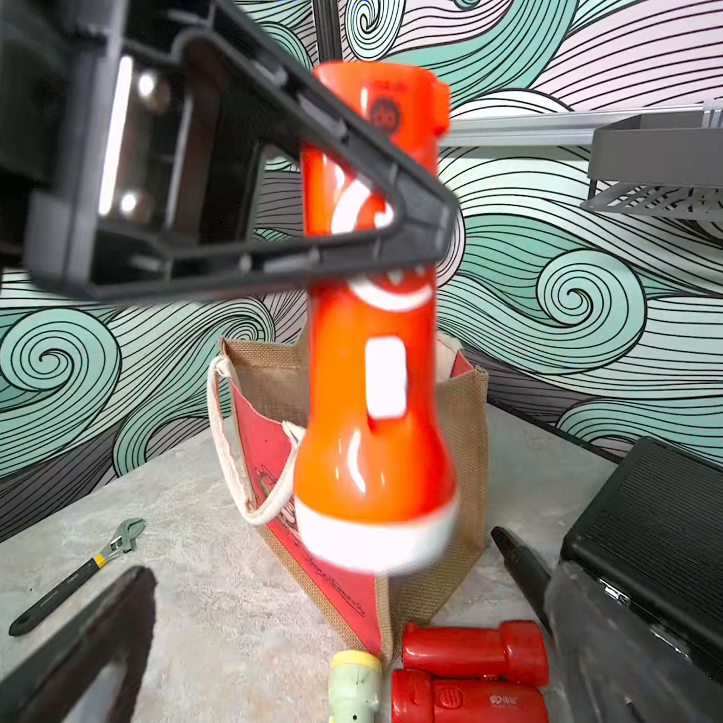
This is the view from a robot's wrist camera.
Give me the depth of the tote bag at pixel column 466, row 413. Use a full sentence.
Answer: Relative to the camera, the tote bag at pixel column 466, row 413 sits at a depth of 14.5 in.
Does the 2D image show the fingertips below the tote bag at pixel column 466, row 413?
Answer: Yes.
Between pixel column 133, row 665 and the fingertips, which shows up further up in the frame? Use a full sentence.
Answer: In the frame, the fingertips appear further up.
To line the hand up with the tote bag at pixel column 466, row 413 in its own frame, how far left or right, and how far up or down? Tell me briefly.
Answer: You'd move 4.3 in right and 4.7 in down.
